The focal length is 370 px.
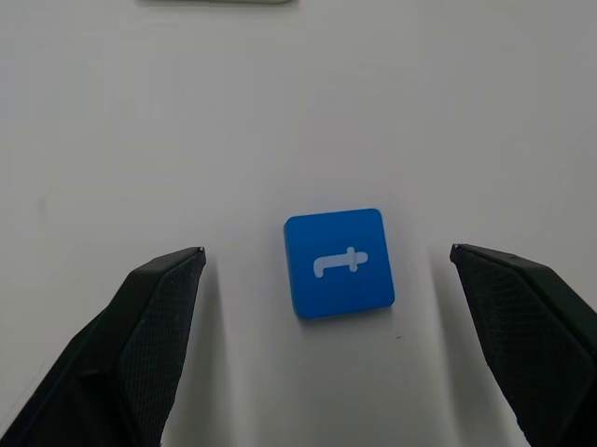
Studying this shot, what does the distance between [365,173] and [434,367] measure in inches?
2.85

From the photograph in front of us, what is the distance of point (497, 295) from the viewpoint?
82mm

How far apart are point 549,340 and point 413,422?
2.93 inches

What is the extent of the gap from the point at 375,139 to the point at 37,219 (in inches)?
4.67

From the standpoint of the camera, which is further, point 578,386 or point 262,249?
point 262,249

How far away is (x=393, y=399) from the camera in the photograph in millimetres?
123

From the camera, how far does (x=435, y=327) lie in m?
0.129

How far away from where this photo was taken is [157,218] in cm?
12.1

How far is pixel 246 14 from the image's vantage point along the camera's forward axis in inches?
5.40

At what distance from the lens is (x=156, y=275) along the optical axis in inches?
2.94

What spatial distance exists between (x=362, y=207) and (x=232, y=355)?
6.6 centimetres

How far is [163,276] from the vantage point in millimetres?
75

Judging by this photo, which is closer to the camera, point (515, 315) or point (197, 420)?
point (515, 315)

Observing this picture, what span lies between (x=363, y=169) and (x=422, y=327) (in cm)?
6.0

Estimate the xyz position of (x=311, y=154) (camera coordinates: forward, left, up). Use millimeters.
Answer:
(133, -6, 25)

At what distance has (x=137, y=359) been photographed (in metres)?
0.063

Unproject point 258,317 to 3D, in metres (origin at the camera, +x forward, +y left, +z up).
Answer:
(0.120, 0.011, -0.031)

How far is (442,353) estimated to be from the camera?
129 millimetres

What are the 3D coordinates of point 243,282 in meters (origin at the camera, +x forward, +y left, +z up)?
(0.121, 0.016, -0.019)

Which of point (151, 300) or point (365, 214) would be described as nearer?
point (151, 300)

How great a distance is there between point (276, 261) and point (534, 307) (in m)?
0.075
